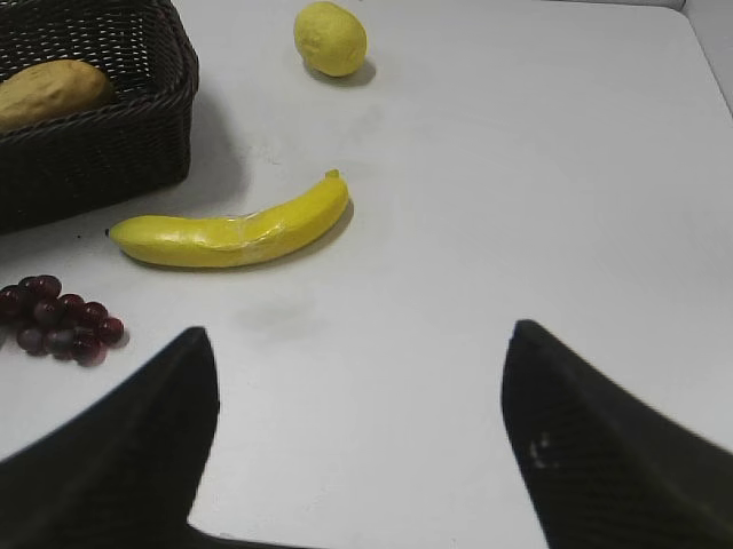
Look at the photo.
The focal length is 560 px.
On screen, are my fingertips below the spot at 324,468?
No
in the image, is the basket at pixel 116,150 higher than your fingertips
Yes
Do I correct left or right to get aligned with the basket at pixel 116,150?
Left
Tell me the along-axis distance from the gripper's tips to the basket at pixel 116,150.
About 12.9 inches
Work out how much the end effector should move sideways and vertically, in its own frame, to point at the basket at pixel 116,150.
7.1 inches left and 1.3 inches down
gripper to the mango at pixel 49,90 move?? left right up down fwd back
9.6 inches left, 0.2 inches up and 14.8 inches forward
